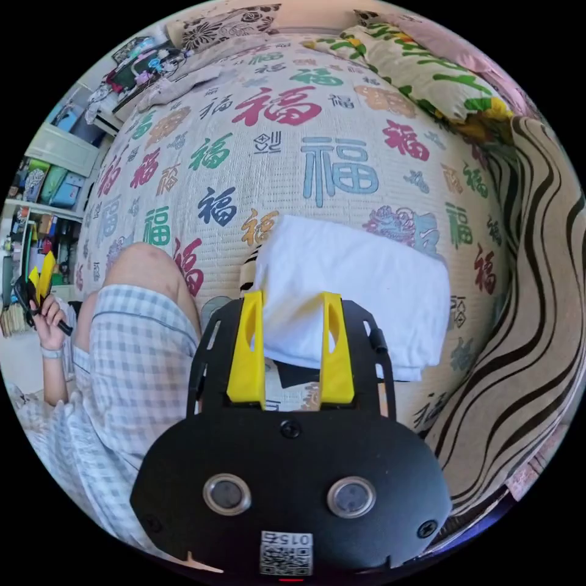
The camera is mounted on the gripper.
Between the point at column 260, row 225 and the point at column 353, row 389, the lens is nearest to the point at column 353, row 389.
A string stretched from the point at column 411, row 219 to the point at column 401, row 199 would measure 4.0 centimeters.
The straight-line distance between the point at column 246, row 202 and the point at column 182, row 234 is 13.8 centimeters.
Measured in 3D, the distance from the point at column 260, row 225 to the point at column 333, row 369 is 24.6 centimeters.
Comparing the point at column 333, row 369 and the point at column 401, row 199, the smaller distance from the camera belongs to the point at column 333, row 369.
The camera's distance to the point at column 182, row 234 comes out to 27.0 centimeters.
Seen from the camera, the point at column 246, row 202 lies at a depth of 25.3 centimeters.
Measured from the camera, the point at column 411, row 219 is 23.7 centimeters away.
